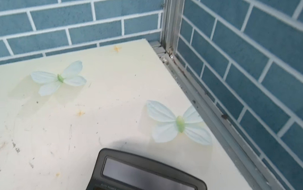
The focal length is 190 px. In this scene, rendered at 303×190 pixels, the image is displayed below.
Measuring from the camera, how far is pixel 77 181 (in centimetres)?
21.6

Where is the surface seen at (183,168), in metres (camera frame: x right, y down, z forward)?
(0.040, 0.090, 0.243)

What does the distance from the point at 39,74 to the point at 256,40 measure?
0.378 m

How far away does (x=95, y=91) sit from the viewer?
0.338 meters

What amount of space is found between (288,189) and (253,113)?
0.110m

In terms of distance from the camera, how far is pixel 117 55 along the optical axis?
0.426m

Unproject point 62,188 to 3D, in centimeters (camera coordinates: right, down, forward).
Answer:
(-10.9, 10.7, 20.7)

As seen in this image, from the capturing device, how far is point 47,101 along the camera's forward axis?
1.026ft

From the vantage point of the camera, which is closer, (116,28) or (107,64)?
(107,64)

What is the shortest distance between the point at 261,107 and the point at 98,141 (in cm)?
24.5

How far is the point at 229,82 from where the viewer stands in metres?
0.357

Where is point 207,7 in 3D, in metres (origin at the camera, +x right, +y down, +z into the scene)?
(0.098, -0.147, 0.385)

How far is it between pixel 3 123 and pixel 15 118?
1.8 centimetres

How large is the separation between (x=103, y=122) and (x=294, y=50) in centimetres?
25.8

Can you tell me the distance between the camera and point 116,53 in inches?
17.05

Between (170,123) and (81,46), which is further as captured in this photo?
(81,46)

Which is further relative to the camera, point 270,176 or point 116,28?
point 116,28

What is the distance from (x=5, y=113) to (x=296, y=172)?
440 mm

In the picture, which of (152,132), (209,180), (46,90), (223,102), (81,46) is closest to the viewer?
(209,180)

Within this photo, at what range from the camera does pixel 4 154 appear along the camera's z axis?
9.18 inches

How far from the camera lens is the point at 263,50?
0.287 metres

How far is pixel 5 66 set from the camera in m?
0.377

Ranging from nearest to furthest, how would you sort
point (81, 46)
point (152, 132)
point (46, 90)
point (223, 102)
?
point (152, 132)
point (46, 90)
point (223, 102)
point (81, 46)
